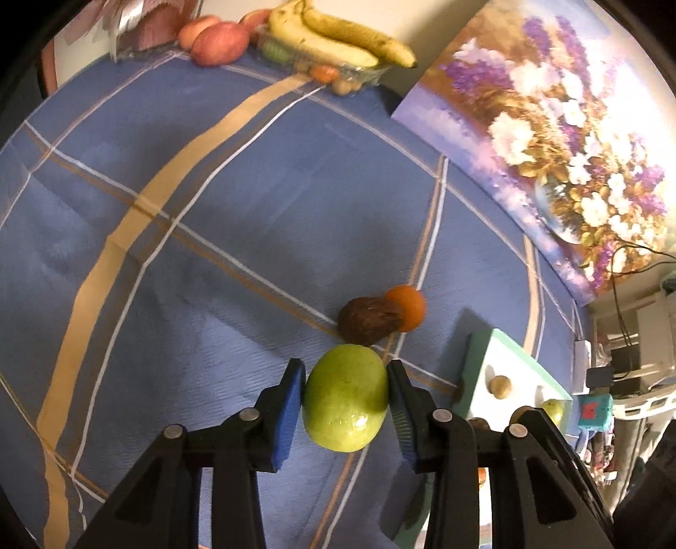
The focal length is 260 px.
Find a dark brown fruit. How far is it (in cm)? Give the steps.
Pixel: (367, 321)
Opposite edges: (337, 321), (402, 321)
Size in the image = 402 - 337 = 65 px
Actual size ≈ 4.4 cm
Depth = focal length · actual size / size in the image = 260 · 4.4 / 65 = 17.6 cm
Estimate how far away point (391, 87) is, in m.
0.320
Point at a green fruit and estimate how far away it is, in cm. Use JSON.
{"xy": [346, 390], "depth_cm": 10.1}
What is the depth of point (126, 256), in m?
0.138
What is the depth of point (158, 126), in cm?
16.4
